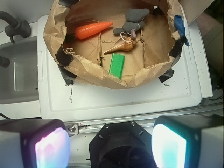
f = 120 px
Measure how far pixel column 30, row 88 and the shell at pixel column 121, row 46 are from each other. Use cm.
about 28.1 centimetres

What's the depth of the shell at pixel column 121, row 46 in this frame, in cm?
about 27.3 centimetres

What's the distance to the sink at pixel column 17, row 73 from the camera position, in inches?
about 13.0 inches

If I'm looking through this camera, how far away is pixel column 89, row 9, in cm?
about 28.8 centimetres

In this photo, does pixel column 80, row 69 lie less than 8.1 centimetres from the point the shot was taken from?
nope

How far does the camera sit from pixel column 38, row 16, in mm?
about 309 millimetres

